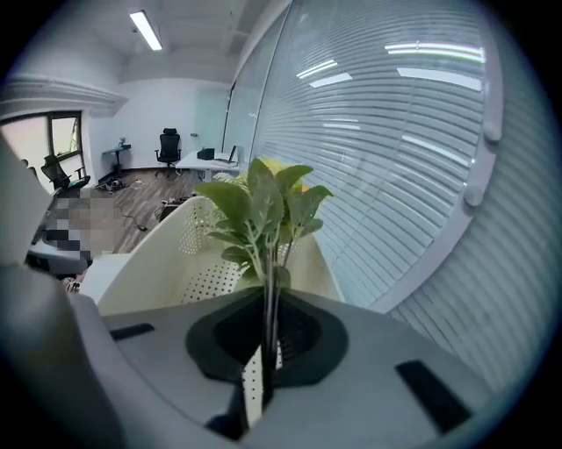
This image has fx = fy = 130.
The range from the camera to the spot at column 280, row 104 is 22 inches.
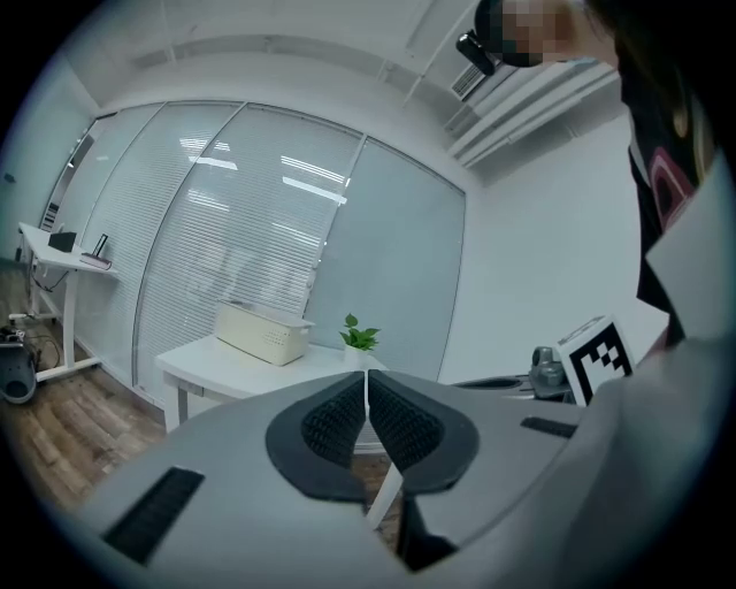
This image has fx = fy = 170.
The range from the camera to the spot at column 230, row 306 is 21 inches.
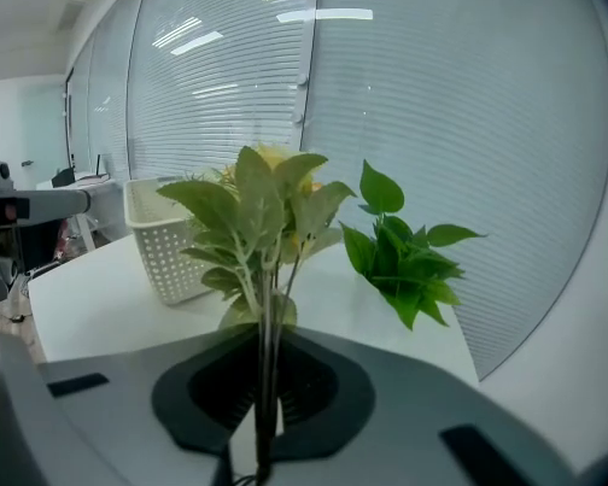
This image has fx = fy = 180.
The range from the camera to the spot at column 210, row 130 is 21 inches.
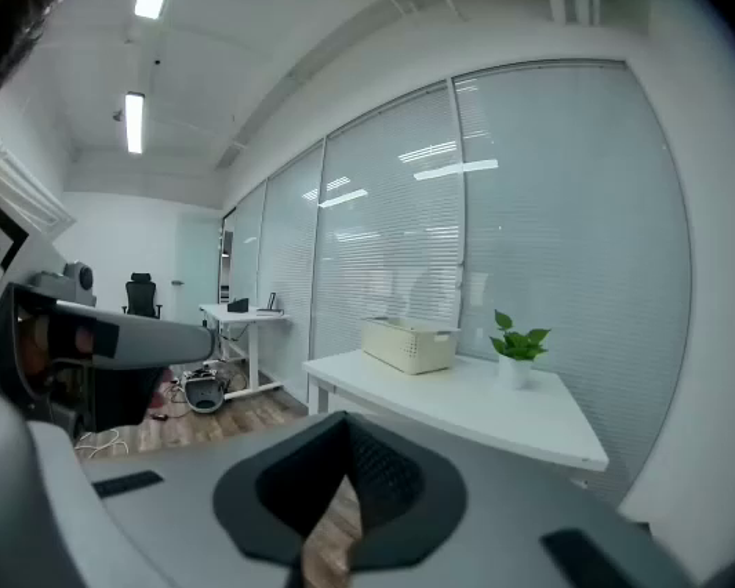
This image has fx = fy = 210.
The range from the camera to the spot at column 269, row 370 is 81 inches.
